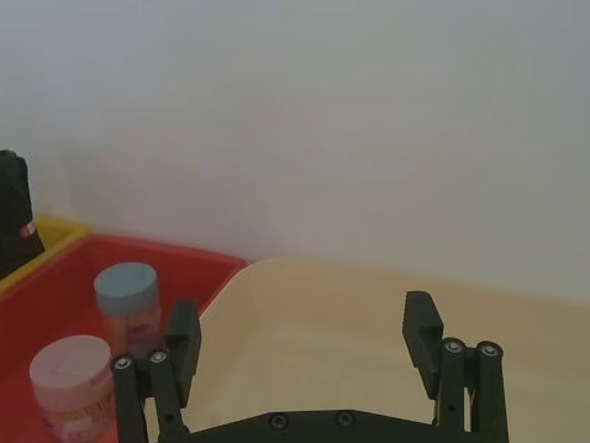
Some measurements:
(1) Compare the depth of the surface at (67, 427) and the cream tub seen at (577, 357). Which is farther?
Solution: the cream tub seen at (577, 357)
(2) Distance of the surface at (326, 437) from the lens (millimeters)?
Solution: roughly 112 millimeters
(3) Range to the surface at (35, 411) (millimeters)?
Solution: roughly 364 millimeters
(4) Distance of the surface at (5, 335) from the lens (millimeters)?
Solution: roughly 387 millimeters
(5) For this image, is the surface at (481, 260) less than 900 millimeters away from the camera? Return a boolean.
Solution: true
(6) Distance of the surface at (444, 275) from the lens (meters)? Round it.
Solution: roughly 0.42 meters
